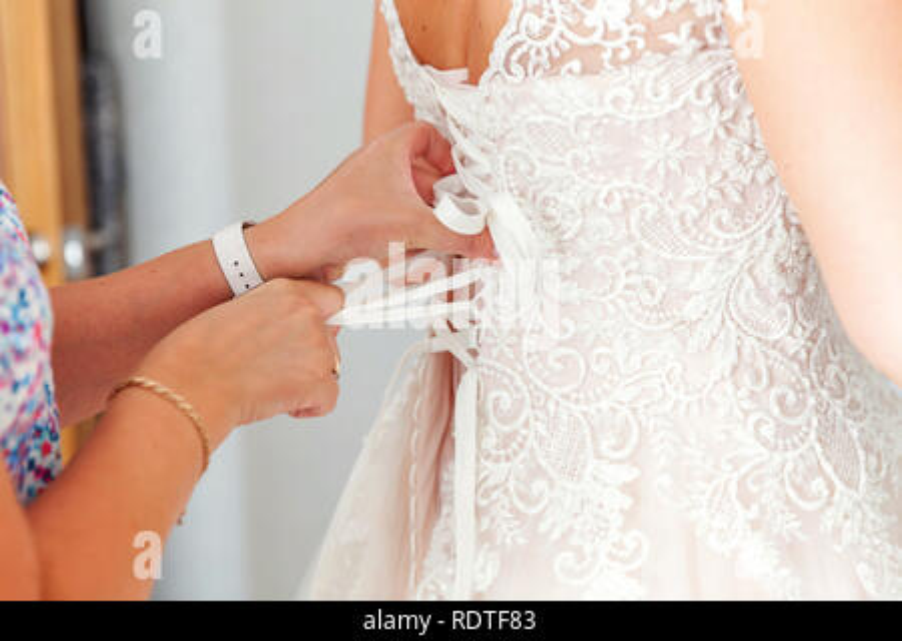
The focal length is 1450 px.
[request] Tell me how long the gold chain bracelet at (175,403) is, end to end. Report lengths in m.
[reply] Roughly 0.064 m.
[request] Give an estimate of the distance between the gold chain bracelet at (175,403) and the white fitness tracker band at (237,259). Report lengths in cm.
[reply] Close to 24.2 cm.
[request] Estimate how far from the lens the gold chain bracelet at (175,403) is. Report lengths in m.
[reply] Roughly 0.889 m from the viewpoint.
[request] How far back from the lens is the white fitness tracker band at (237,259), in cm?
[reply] I'd say 111.0 cm.
